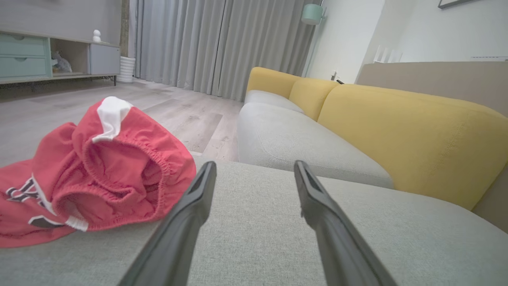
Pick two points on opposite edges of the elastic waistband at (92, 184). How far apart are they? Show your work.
True span ≈ 12.4 cm
Edge pixels: (80, 120), (102, 230)
Apparent span = √((102 − 80)² + (230 − 120)²) = 112 px
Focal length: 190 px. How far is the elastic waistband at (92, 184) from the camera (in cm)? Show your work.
Distance from the camera = focal length × true span ÷ apparent span = 190 × 12.4 ÷ 112 = 21.0 cm
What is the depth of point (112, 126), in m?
0.221
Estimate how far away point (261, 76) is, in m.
2.791
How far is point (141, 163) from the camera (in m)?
0.216
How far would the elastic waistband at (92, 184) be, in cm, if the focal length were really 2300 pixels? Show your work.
Distance from the camera = focal length × true span ÷ apparent span = 2300 × 12.4 ÷ 112 = 254.6 cm
